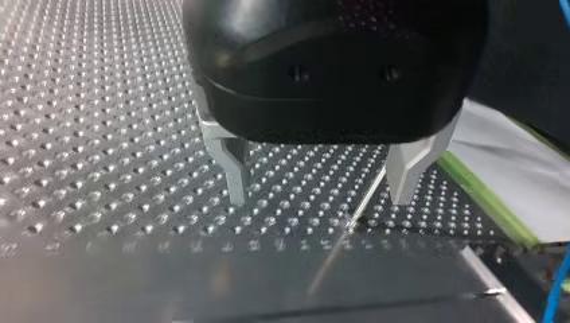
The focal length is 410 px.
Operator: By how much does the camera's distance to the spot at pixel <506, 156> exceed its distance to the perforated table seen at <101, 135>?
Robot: 33.1 centimeters
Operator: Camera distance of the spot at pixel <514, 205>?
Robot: 50.2 centimeters
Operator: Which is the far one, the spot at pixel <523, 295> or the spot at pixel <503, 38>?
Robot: The spot at pixel <503, 38>
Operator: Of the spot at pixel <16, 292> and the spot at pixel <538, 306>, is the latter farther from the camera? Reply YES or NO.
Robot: YES
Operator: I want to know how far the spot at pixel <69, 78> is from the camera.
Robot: 36.9 centimeters
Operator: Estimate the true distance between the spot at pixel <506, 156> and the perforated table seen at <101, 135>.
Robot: 59.1 centimeters
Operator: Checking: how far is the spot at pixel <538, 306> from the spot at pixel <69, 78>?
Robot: 45.0 centimeters
